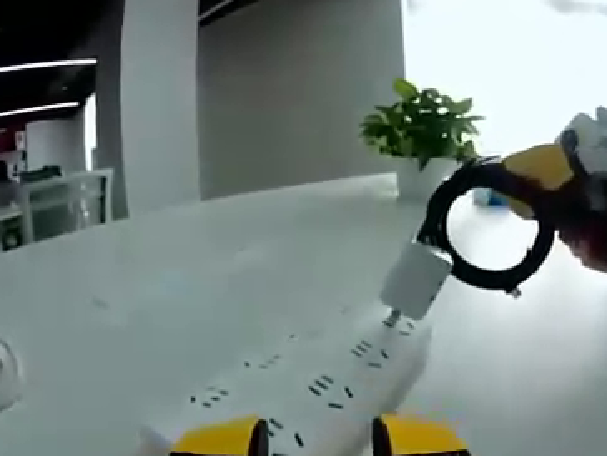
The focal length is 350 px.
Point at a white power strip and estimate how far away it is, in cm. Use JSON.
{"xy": [321, 380], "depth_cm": 19.2}
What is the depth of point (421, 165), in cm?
90.2
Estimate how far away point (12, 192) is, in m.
1.649
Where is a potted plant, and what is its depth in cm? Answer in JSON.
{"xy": [421, 130], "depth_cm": 89.5}
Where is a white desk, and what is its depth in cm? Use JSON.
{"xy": [596, 405], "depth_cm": 17.1}
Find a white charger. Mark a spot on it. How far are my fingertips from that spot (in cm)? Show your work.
Where the fingertips would meet: pixel (304, 391), depth: about 12.4 cm
White charger: pixel (416, 280), depth: about 22.3 cm
Ahead = object depth - fingertip depth = 22.3 - 12.4 = 9.9 cm
Right of the fingertips: about 7.2 cm
Down from the fingertips: about -3.4 cm
Straight-line distance = sqrt(ahead^2 + right^2 + down^2) = sqrt(9.9^2 + 7.2^2 + (-3.4)^2) = 12.7 cm
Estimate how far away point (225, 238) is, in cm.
61.1
